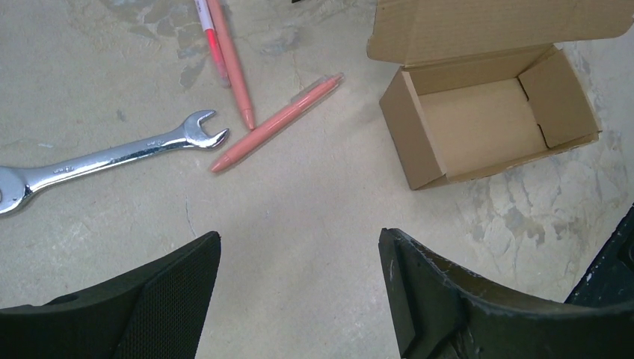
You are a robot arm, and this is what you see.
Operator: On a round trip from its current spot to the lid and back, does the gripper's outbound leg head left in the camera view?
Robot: no
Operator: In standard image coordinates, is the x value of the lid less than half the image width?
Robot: no
